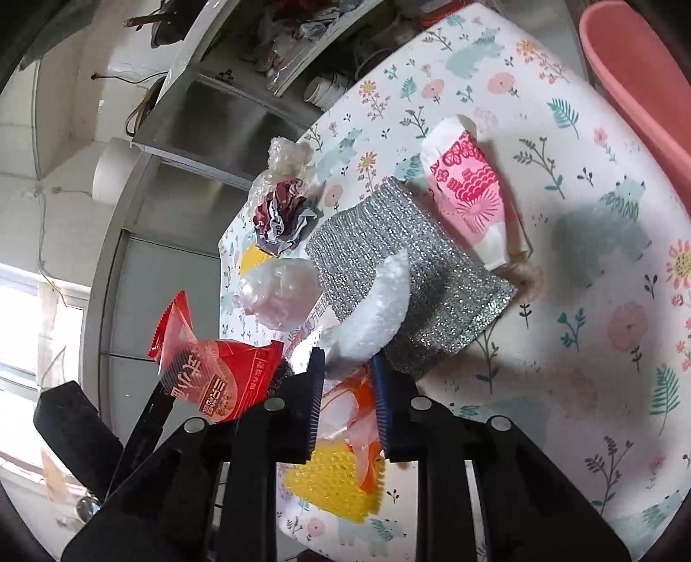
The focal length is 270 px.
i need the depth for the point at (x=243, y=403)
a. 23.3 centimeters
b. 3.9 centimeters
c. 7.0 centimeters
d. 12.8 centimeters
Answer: d.
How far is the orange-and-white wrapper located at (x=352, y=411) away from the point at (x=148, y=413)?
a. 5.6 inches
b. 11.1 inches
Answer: a.
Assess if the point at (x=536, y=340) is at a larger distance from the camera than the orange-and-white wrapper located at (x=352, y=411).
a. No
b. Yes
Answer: a.
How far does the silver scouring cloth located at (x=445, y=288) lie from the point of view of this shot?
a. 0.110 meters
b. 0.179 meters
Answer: a.
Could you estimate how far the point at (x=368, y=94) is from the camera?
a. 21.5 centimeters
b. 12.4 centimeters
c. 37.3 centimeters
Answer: a.
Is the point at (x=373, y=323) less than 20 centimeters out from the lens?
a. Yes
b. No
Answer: a.
